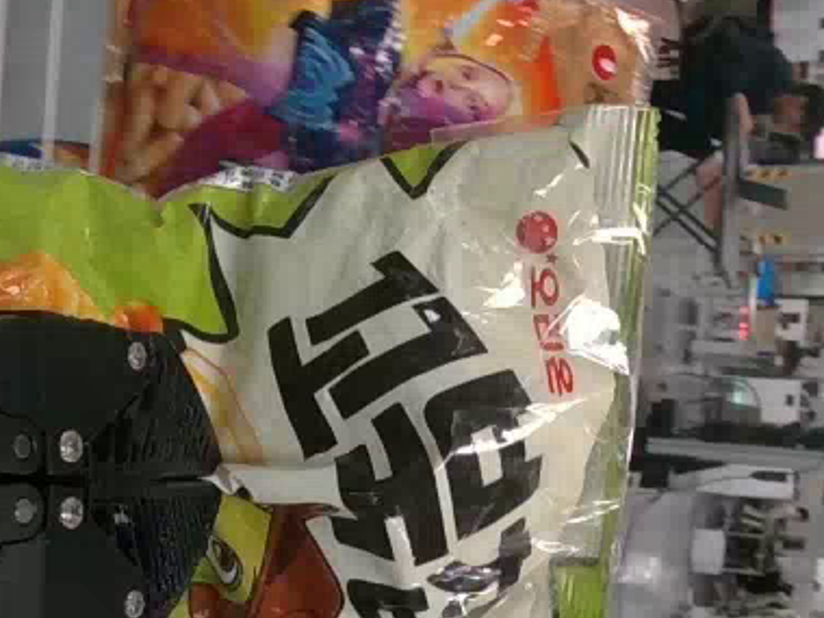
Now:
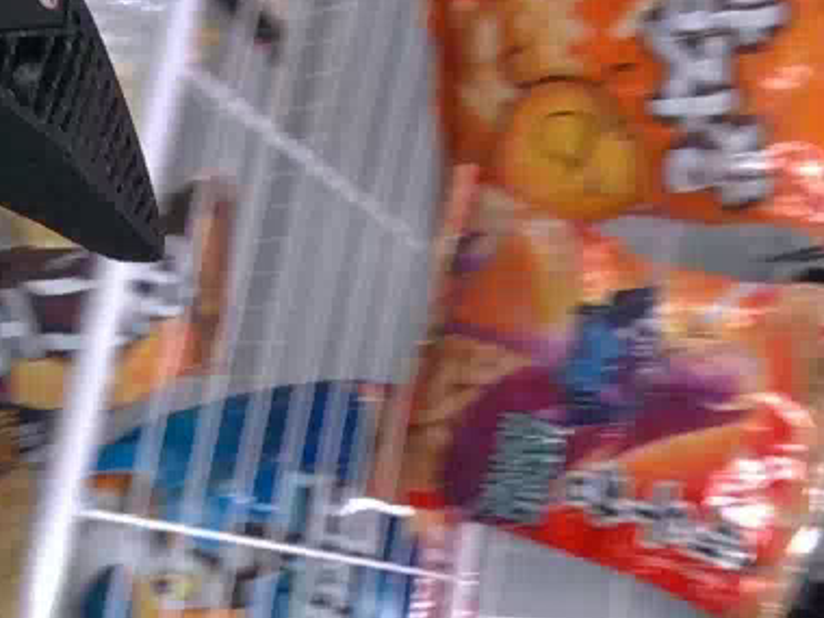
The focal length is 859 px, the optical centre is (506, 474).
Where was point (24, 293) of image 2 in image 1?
out of view
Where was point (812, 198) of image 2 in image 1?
out of view
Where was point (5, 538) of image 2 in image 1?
out of view
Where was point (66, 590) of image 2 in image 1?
out of view
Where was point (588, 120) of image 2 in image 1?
out of view
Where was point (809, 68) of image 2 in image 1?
out of view
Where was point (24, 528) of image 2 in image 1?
out of view
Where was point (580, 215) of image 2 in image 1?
out of view
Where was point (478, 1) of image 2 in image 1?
out of view
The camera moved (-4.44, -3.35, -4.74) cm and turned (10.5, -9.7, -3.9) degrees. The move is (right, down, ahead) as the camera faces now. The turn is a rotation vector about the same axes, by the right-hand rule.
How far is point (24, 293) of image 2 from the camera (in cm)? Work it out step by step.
Same point in image 1: out of view, so can't triangulate
Depth by eye ≈ 45.2 cm
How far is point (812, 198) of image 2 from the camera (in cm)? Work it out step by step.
Same point in image 1: out of view, so can't triangulate
Depth by eye ≈ 41.5 cm
